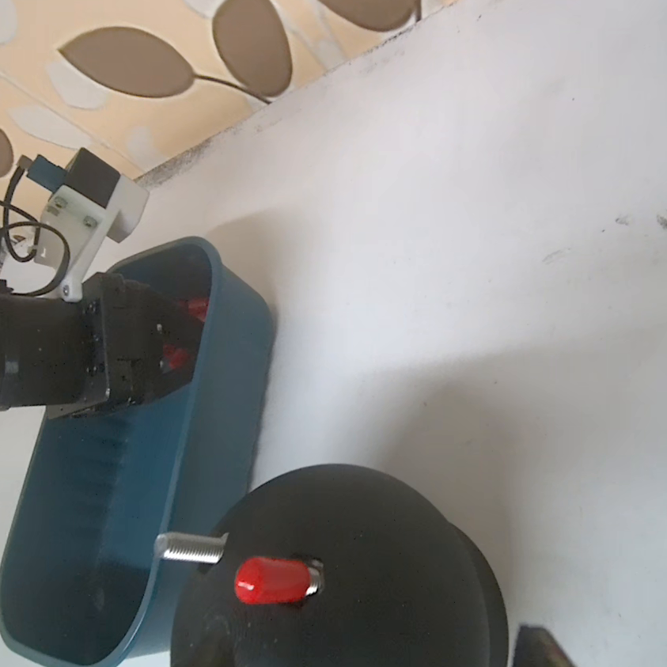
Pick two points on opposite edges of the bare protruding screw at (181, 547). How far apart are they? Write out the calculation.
Physical span ≈ 2.3 cm
Opposite edges: (155, 545), (223, 551)
Apparent span = √((223 - 155)² + (551 - 545)²) = 68 px
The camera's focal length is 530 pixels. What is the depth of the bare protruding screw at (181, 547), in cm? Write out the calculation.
Depth = focal length × physical span / apparent span = 530 × 2.3 / 68 = 17.9 cm
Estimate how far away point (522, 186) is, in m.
0.305
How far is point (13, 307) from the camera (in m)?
0.302
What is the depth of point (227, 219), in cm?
46.8
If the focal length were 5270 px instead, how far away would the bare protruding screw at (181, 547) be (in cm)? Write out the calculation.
Depth = focal length × physical span / apparent span = 5270 × 2.3 / 68 = 178.2 cm
